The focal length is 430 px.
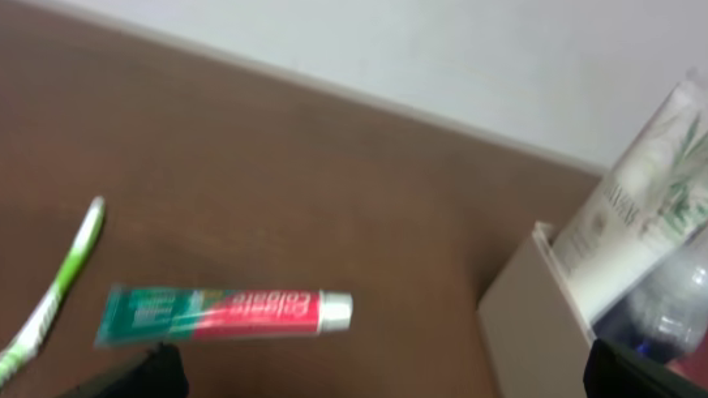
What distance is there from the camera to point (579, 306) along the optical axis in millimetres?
253

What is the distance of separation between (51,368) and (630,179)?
0.33 m

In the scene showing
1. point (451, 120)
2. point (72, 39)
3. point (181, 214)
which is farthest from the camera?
point (451, 120)

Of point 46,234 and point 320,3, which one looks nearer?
point 46,234

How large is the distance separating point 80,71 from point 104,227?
0.784 feet

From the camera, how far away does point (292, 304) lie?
0.886 ft

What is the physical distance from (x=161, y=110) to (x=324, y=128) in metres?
0.17

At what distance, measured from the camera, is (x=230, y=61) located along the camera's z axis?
56.7cm

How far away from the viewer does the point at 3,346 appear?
0.744 ft

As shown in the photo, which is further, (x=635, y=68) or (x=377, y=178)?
(x=635, y=68)

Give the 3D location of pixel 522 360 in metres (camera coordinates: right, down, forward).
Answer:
(0.110, 0.105, 0.266)

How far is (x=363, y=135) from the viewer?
0.51 m

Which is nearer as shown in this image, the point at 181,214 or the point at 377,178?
the point at 181,214

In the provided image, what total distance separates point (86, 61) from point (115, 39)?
0.07 meters

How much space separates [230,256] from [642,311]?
0.893 feet

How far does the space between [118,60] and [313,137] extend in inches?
9.37

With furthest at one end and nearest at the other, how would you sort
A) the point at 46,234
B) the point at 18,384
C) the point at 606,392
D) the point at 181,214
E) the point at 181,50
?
the point at 181,50 > the point at 181,214 > the point at 46,234 > the point at 18,384 > the point at 606,392

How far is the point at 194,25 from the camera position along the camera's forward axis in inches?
22.56

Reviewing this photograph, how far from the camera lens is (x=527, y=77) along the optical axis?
57.7 cm

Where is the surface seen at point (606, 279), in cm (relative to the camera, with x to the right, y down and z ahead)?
(14.6, 4.7, 23.5)

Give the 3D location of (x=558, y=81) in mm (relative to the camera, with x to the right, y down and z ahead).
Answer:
(285, -163, 578)

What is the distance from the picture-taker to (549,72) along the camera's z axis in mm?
571

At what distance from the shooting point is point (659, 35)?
0.53 metres
